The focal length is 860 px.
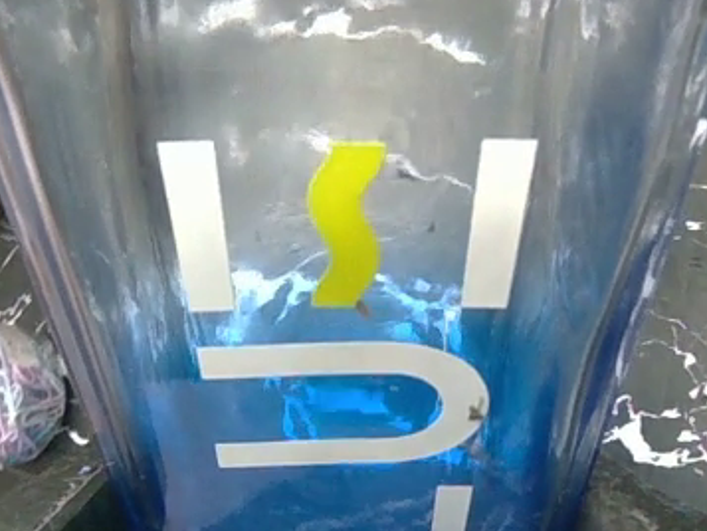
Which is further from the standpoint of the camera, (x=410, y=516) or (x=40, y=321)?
(x=40, y=321)

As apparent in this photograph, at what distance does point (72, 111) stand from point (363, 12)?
0.02 m

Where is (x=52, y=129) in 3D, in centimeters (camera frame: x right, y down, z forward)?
(-2.2, -1.0, 6.5)

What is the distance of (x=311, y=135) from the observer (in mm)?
64

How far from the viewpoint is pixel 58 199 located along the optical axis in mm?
69

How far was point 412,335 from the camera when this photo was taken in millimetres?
77

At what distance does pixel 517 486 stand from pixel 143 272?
4.9 centimetres

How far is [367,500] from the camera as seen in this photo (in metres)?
0.09

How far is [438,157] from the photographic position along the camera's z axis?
0.216 ft

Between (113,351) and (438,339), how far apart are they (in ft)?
0.10

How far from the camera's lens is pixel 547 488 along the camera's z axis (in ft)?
0.32

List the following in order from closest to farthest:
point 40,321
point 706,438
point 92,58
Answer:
point 92,58, point 706,438, point 40,321

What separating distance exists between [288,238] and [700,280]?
238 mm

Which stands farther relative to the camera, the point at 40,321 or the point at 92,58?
the point at 40,321

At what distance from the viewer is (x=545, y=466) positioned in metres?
0.09

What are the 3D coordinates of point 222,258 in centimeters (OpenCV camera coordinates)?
(-1.1, 0.0, 7.2)

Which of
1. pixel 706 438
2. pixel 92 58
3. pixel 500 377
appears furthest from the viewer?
pixel 706 438

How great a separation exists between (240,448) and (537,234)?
0.125ft

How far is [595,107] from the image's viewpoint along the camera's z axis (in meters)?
0.07

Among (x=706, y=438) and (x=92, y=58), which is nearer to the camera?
(x=92, y=58)

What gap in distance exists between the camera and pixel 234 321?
7.6cm

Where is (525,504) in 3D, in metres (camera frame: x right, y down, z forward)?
(0.020, 0.028, 0.097)

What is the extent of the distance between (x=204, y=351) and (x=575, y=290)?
3.4 cm
